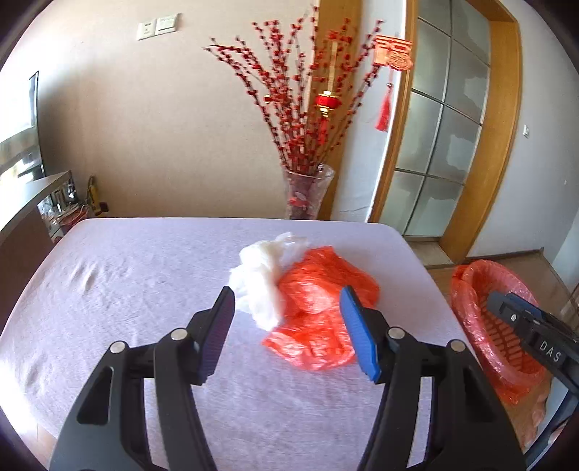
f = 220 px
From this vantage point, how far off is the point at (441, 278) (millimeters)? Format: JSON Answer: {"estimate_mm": 1268}
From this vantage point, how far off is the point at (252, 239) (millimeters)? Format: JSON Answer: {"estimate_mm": 339}
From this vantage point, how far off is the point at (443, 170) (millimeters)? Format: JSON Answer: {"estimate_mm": 1206}
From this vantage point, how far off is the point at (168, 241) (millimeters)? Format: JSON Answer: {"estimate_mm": 313}
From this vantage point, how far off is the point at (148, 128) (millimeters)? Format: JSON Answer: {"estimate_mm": 673}
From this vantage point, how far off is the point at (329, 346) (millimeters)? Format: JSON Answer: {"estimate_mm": 174}
